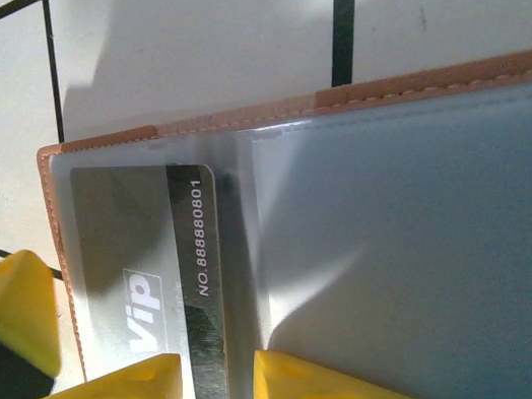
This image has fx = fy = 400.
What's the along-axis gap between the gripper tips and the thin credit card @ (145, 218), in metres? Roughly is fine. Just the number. 0.03
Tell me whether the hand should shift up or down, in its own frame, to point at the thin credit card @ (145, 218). up
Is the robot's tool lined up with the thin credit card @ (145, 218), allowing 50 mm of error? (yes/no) Yes
